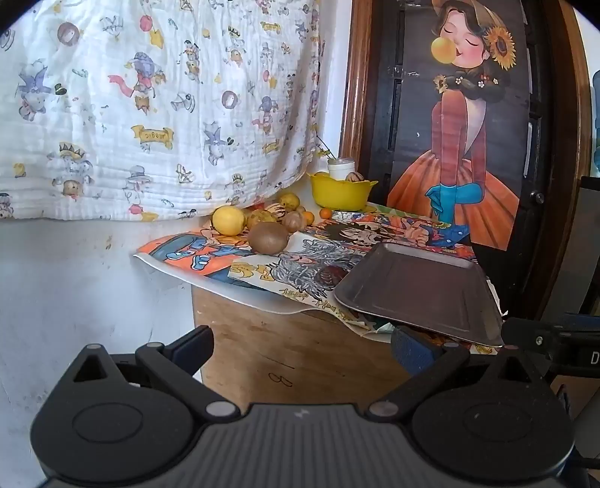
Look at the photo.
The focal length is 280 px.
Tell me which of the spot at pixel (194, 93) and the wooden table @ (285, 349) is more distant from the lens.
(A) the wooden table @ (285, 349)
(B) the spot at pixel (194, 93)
(A) the wooden table @ (285, 349)
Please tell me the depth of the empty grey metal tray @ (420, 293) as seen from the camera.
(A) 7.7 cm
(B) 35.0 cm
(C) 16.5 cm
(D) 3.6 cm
(B) 35.0 cm
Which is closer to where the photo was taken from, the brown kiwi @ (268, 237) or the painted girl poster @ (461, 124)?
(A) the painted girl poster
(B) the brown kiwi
(B) the brown kiwi
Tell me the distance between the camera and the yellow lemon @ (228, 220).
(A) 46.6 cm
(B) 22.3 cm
(A) 46.6 cm
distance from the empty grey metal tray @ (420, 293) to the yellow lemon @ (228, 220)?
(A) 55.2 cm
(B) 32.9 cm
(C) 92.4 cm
(B) 32.9 cm
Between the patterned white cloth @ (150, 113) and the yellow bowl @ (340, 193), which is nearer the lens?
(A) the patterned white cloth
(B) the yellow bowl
(A) the patterned white cloth
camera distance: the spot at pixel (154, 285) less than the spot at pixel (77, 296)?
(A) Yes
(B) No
(B) No
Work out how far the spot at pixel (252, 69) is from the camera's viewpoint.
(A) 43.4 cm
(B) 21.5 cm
(A) 43.4 cm
